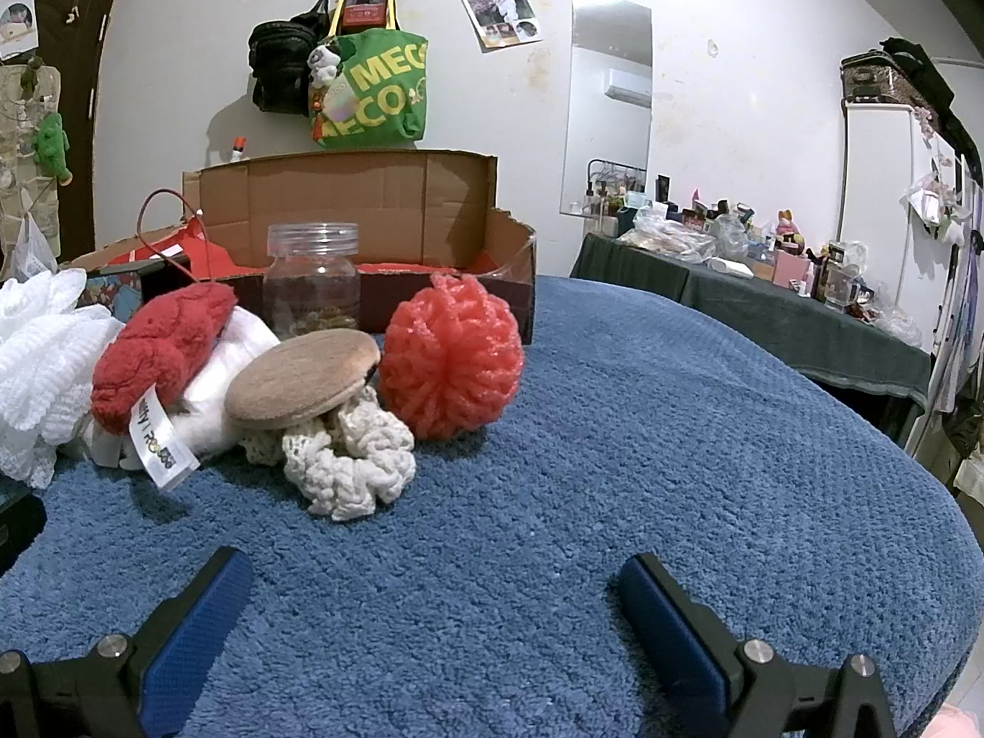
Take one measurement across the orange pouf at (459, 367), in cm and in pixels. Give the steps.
Real size ~ 4.9 cm
Opposite edges: (398, 305), (501, 411)
Size in the image = sqrt((501 - 398)**2 + (411 - 305)**2) = 148 px
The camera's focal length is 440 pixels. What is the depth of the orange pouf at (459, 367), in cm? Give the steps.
Depth = focal length * real size / size in the image = 440 * 4.9 / 148 = 14.6 cm
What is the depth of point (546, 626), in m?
0.09
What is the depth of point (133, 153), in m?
1.07
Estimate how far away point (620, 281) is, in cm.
101.8
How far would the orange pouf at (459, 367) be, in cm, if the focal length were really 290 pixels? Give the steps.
Depth = focal length * real size / size in the image = 290 * 4.9 / 148 = 9.6 cm
